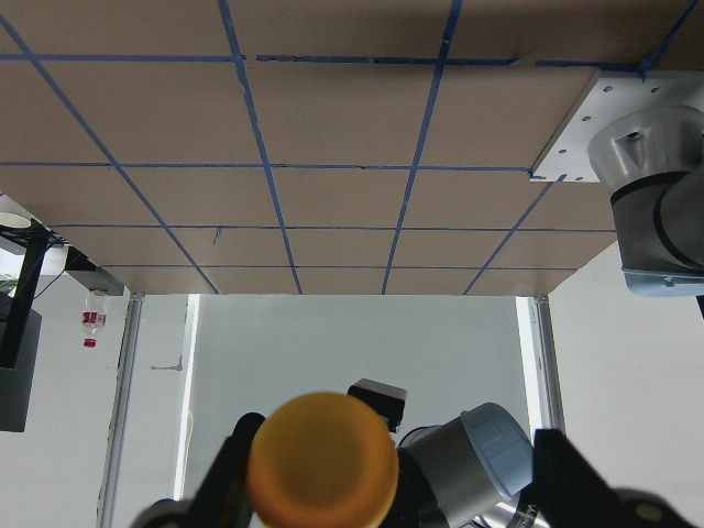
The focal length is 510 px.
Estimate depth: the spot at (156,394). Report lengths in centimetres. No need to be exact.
Approximately 255 cm.

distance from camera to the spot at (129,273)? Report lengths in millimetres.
Looks like 1320 mm.

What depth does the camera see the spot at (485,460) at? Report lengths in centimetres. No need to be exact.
41 cm.

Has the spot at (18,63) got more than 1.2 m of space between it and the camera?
no

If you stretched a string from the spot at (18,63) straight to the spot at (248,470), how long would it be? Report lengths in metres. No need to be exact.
About 0.66 m.

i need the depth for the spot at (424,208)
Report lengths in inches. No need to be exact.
The spot at (424,208) sits about 38 in away.

